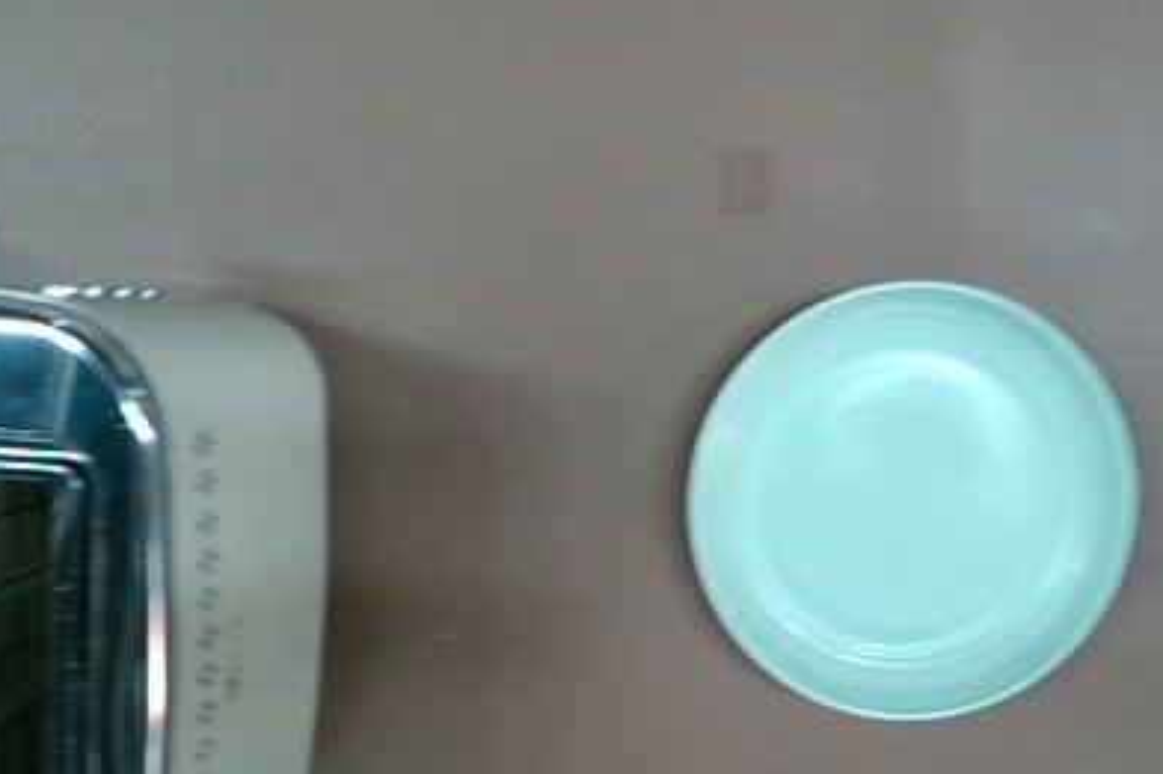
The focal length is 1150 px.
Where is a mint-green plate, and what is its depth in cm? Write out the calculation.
Location: (915, 458)
Endpoints: (689, 501), (1137, 501)
Apparent span = 1137 - 689 = 448 px
Physical span ≈ 20.3 cm
Depth = focal length · physical span / apparent span = 1150 · 20.3 / 448 = 52.1 cm
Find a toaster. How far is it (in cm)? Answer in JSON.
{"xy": [78, 470], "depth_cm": 34.7}
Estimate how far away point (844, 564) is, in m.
0.532
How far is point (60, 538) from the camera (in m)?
0.349
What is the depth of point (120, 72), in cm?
51.4
